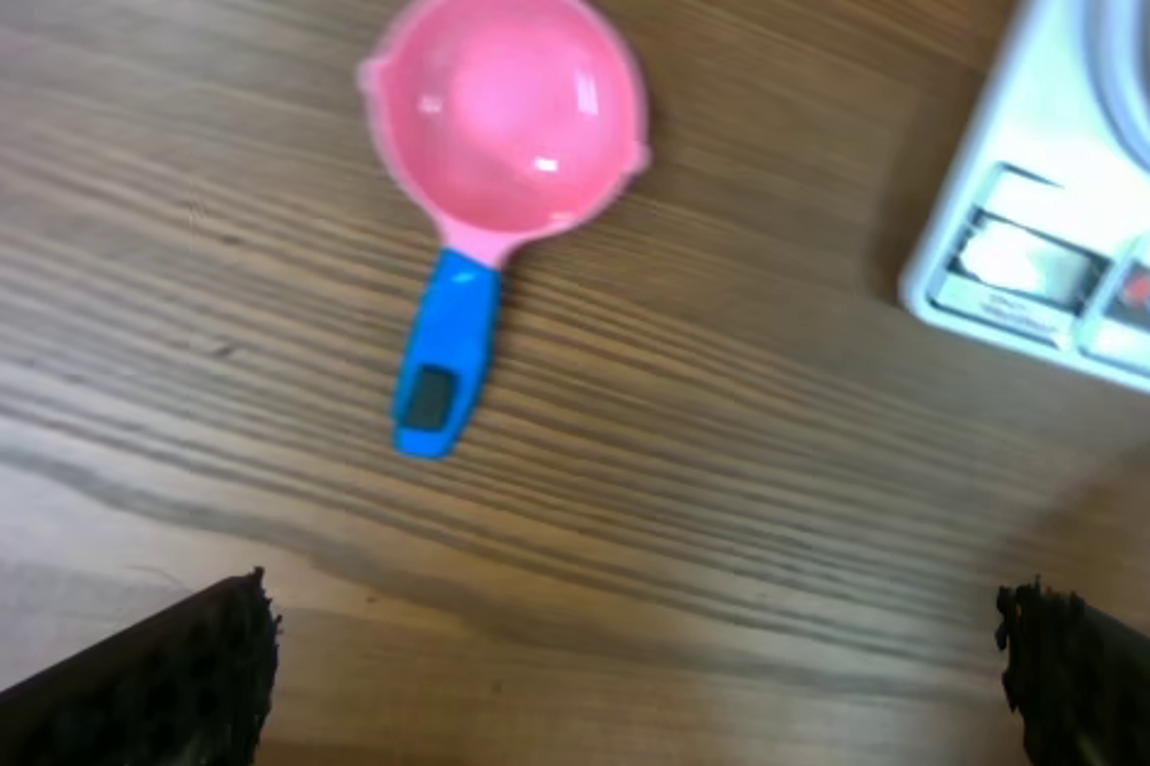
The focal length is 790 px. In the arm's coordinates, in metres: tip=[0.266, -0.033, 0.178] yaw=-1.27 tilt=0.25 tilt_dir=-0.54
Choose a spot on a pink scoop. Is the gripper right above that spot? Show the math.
Pink scoop: at (502, 79)
Where the gripper would land: (553, 289)
Error right in the picture ≈ -0.014 m
Error up in the picture ≈ 0.069 m
Picture right, in the arm's axes = (cos(yaw), sin(yaw)) = (cos(-1.27), sin(-1.27)) = (0.296, -0.955)
Picture up, in the arm's axes = (-sin(yaw), cos(yaw)) = (0.955, 0.296)
Move = error right × picture right + error up × picture up = -0.014 × (0.296, -0.955) + 0.069 × (0.955, 0.296) = (0.062, 0.034) m
New position = tip + move = (0.266, -0.033) + (0.062, 0.034) = (0.328, 0.001) m
Distance to move = √(0.062² + 0.034²) = 0.071 m
Lined up (within 0.02 m)? 0.071 ≥ 0.02, so no
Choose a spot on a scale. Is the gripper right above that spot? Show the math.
Scale: at (1107, 261)
Where the gripper would land: (553, 289)
Error right in the picture ≈ 0.204 m
Error up in the picture ≈ 0.008 m
Picture right, in the arm's axes = (cos(yaw), sin(yaw)) = (cos(-1.27), sin(-1.27)) = (0.296, -0.955)
Picture up, in the arm's axes = (-sin(yaw), cos(yaw)) = (0.955, 0.296)
Move = error right × picture right + error up × picture up = 0.204 × (0.296, -0.955) + 0.008 × (0.955, 0.296) = (0.068, -0.192) m
New position = tip + move = (0.266, -0.033) + (0.068, -0.192) = (0.334, -0.225) m
Distance to move = √(0.068² + (-0.192)²) = 0.204 m
Lined up (within 0.02 m)? 0.204 ≥ 0.02, so no
